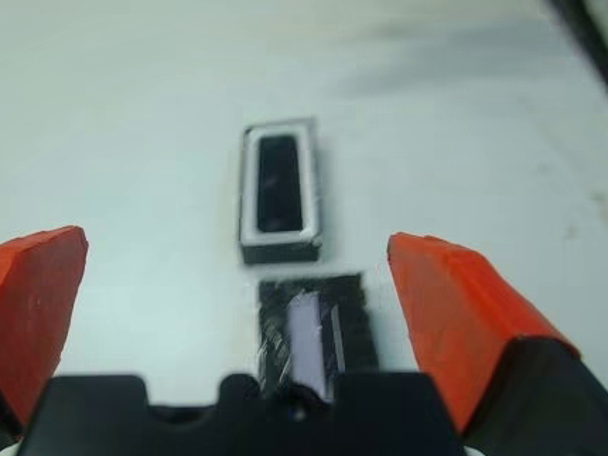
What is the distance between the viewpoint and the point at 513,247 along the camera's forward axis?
0.857 ft

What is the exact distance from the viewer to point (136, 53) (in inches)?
17.90

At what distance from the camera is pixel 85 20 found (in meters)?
0.520

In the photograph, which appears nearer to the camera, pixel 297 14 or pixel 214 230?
pixel 214 230

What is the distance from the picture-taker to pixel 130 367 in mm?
219

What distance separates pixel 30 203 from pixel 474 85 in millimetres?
357

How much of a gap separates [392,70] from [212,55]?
0.173 metres

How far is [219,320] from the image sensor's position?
0.778ft

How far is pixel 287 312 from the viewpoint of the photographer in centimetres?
21.1

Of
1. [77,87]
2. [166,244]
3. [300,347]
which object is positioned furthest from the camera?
[77,87]

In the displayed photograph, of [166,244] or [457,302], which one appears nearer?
[457,302]

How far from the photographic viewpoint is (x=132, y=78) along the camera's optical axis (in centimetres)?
42.3

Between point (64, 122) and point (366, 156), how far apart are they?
0.910 feet

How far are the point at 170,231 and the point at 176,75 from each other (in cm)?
20.1

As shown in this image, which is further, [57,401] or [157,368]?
[157,368]

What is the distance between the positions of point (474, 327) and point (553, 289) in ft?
0.604

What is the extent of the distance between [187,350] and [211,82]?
0.883 feet

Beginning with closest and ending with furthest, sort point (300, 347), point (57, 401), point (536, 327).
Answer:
point (57, 401) → point (536, 327) → point (300, 347)

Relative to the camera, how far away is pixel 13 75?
0.448 metres

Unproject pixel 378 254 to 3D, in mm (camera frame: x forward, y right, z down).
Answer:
(263, 44, 16)

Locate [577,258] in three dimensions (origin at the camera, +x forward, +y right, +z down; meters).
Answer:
(0.254, 0.147, 0.018)

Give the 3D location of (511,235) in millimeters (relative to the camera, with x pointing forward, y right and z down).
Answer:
(267, 118, 6)

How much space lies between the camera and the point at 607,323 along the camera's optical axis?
0.227 metres
